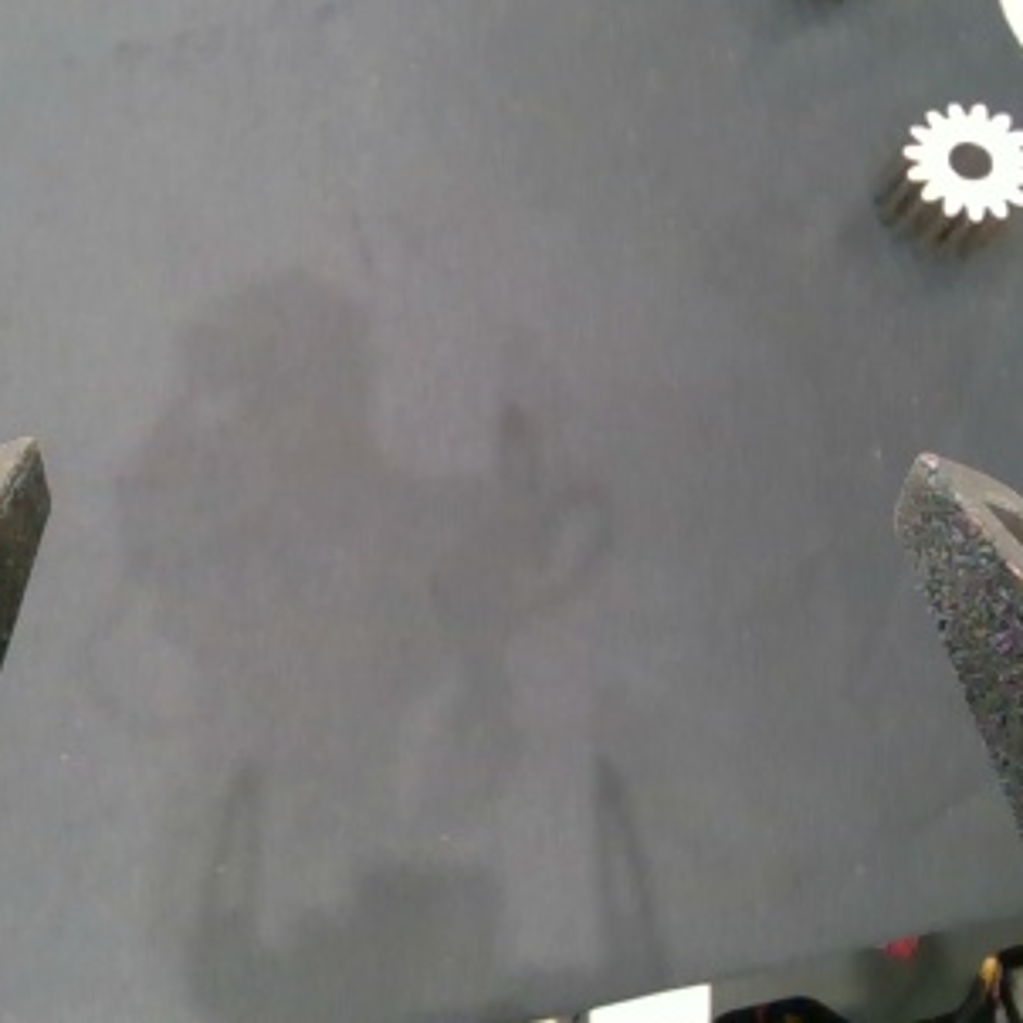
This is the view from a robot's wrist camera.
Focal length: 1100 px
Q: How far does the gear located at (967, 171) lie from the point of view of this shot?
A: around 14.1 inches
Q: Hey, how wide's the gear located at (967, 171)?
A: around 1.5 inches
